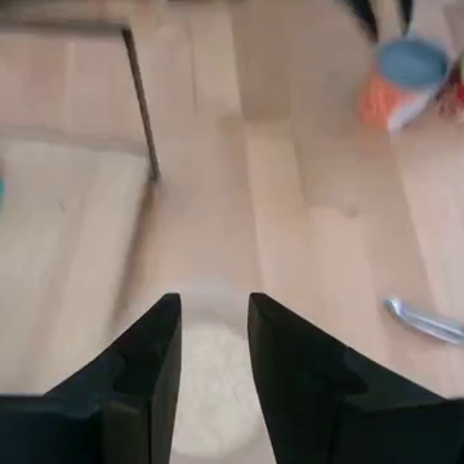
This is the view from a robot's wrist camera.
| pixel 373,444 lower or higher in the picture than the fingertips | lower |
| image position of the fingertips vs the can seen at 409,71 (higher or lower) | lower |
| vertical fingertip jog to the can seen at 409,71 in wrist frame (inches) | up 2.7 |
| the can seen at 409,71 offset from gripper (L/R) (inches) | right 7.8 |
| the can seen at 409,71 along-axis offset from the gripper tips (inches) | 11.9 |
